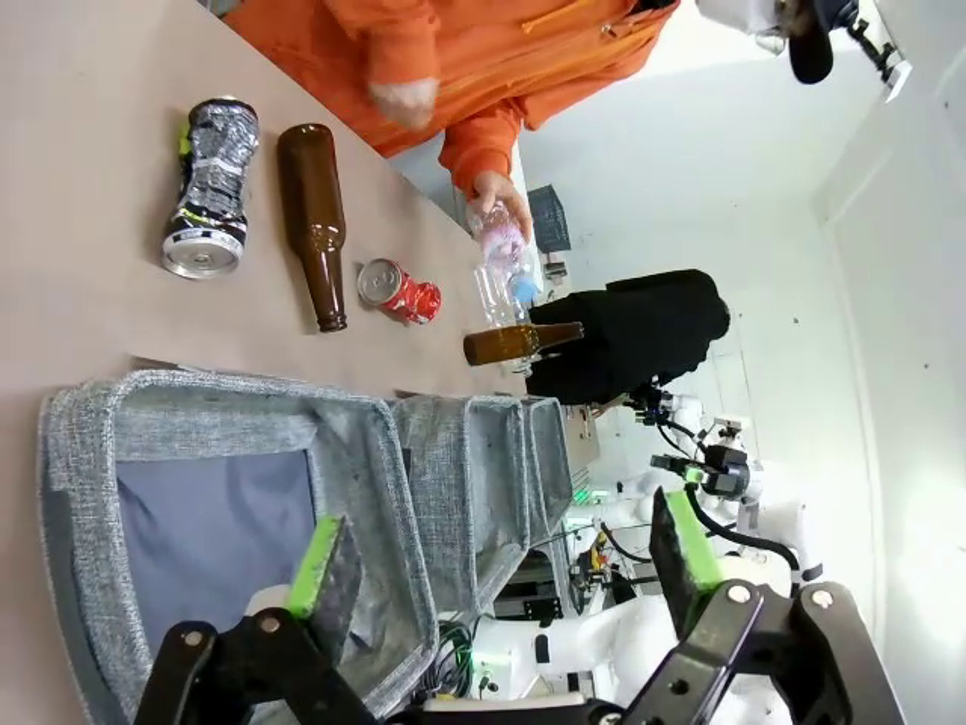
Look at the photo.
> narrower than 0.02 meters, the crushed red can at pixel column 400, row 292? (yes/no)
No
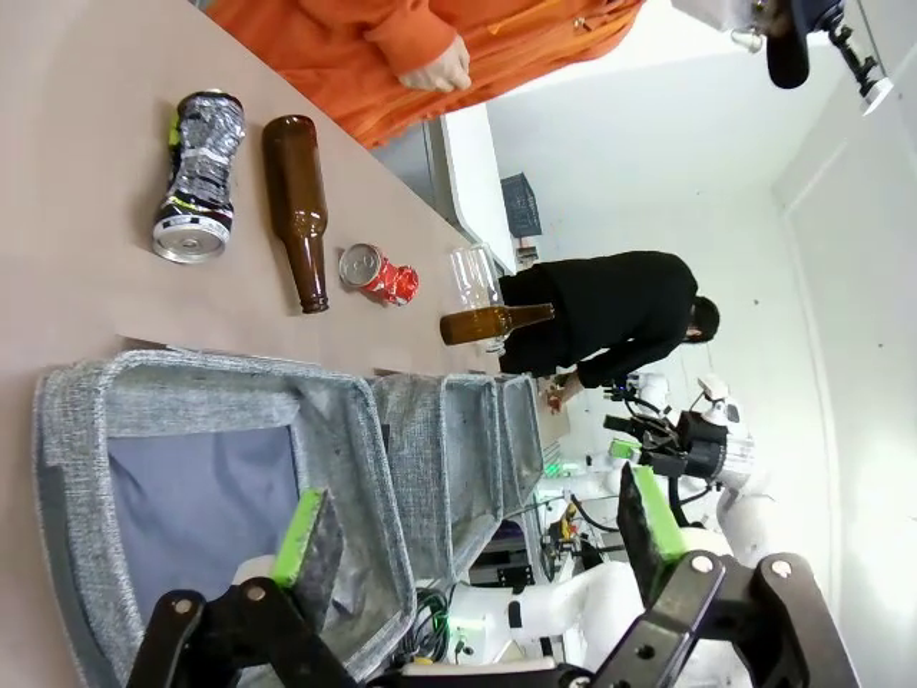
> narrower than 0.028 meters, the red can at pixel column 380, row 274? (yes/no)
No
